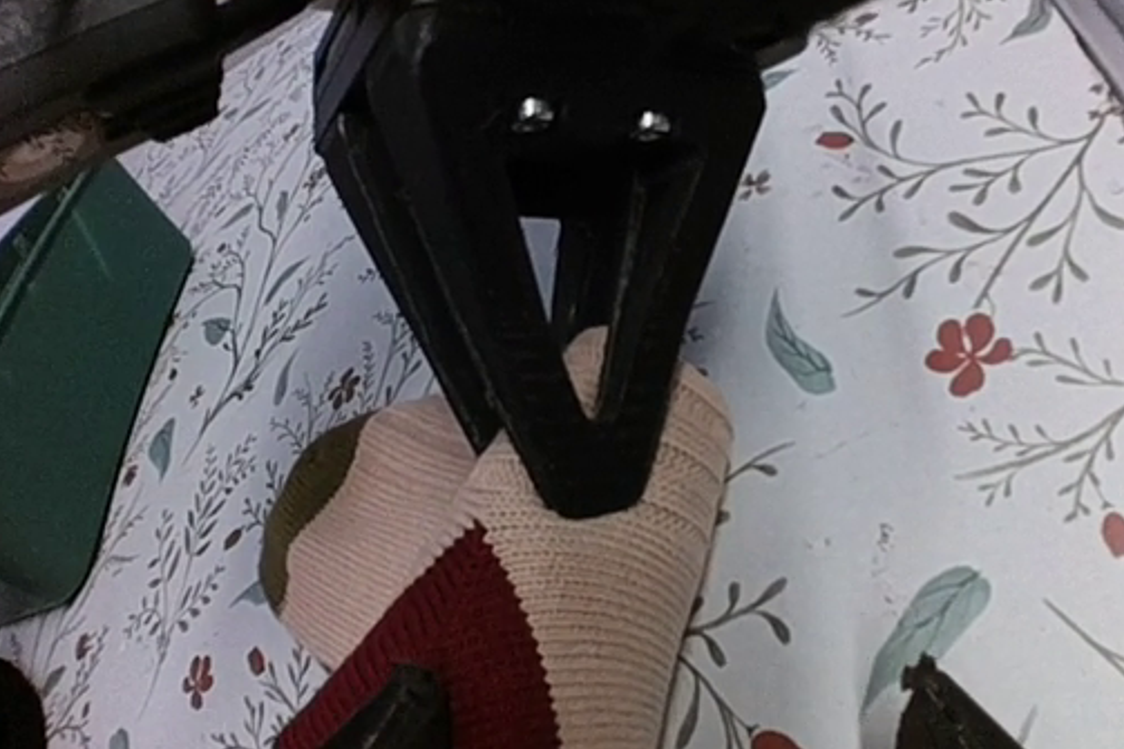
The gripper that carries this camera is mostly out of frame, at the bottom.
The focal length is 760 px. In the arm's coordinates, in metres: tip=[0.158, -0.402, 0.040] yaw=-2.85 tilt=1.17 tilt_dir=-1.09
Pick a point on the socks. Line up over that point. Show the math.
Socks: at (562, 584)
Going straight down, the gripper lands at: (752, 744)
Error right in the picture: about -0.017 m
Error up in the picture: about 0.021 m
Picture right, in the arm's axes = (cos(yaw), sin(yaw)) = (cos(-2.85), sin(-2.85)) = (-0.958, -0.287)
Picture up, in the arm's axes = (-sin(yaw), cos(yaw)) = (0.287, -0.958)
Move = error right * picture right + error up * picture up = -0.017 * (-0.958, -0.287) + 0.021 * (0.287, -0.958) = (0.022, -0.015) m
Goal = tip + move = (0.158, -0.402) + (0.022, -0.015) = (0.180, -0.417) m
Distance to move = sqrt(0.022^2 + (-0.015)^2) = 0.027 m
Lined up already (within 0.02 m)? 0.027 >= 0.02, so no
